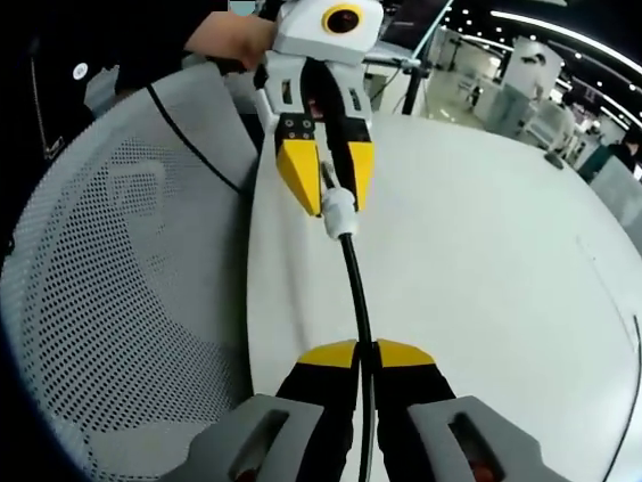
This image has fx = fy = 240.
What's the distance to the gland from the camera position? (Unit: millimeters) Leave out the unit.
Answer:
144
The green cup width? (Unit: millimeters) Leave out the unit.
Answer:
Not in view
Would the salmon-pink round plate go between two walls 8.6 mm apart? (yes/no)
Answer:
Not found
